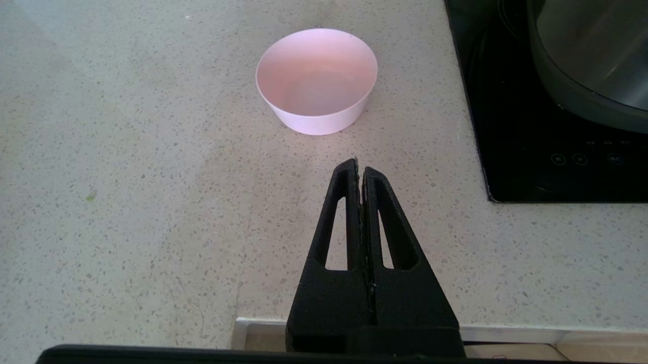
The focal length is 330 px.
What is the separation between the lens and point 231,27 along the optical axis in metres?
0.43

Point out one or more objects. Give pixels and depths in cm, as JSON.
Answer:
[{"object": "pink bowl", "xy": [316, 76], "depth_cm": 36.9}, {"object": "black hob", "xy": [547, 152], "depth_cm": 31.0}]

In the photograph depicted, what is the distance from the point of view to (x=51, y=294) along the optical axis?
279 millimetres

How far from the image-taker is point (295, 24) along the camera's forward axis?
431mm

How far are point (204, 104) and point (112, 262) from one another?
186mm

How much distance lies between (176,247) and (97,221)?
0.290 feet

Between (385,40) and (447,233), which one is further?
(385,40)

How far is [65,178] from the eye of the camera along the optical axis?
0.33m

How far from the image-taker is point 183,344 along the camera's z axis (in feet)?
0.83

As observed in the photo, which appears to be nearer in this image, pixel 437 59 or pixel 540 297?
pixel 540 297

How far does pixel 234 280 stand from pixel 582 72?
33.8 cm

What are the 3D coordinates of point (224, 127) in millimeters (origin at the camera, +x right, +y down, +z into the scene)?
(-108, -63, 352)

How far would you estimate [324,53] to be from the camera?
1.188 ft

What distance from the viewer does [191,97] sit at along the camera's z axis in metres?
0.38

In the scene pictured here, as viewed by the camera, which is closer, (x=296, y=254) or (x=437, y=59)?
(x=296, y=254)

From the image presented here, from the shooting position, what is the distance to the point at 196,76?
39.1 centimetres

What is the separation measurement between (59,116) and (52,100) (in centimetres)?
3.1

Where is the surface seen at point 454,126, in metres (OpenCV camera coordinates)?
(0.133, -0.062, 0.339)
